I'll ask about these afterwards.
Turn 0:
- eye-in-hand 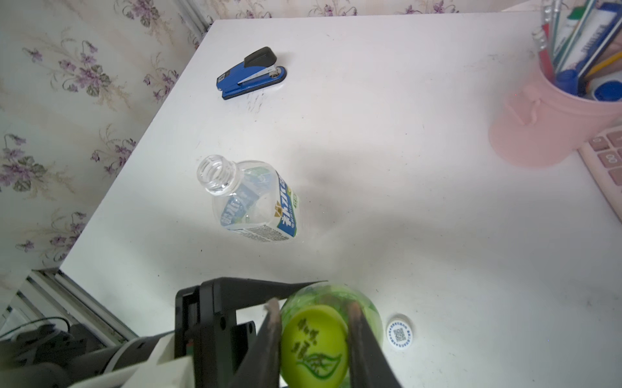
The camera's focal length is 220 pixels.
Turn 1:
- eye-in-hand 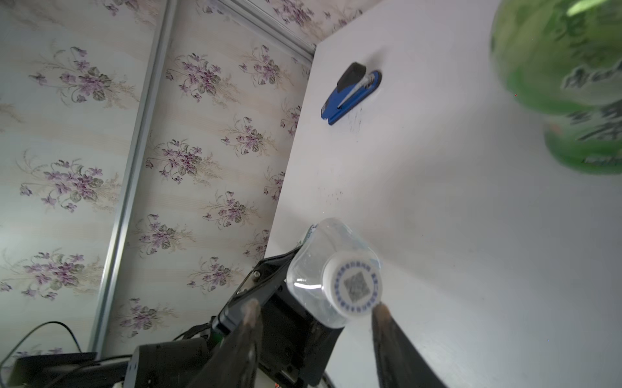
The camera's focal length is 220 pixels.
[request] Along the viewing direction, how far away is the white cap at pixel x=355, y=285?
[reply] Depth: 116 millimeters.
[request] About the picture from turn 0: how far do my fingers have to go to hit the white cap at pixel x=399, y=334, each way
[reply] Looks like 102 millimeters to the right, 173 millimeters down and 102 millimeters forward.
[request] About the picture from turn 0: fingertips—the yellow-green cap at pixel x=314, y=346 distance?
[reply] Around 15 millimeters, I'd say.
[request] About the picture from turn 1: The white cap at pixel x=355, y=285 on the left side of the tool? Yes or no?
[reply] no
